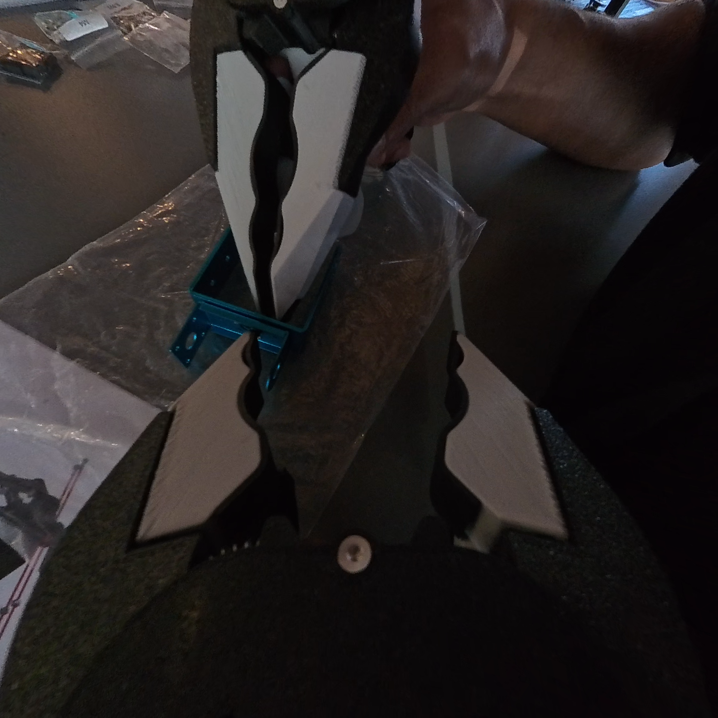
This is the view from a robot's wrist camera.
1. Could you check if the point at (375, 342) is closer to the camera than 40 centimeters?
yes
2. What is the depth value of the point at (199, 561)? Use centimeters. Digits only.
5.5
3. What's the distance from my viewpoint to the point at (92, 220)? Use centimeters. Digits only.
16.5
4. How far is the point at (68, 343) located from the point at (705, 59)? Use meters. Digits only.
0.413
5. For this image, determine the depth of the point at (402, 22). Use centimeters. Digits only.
9.4
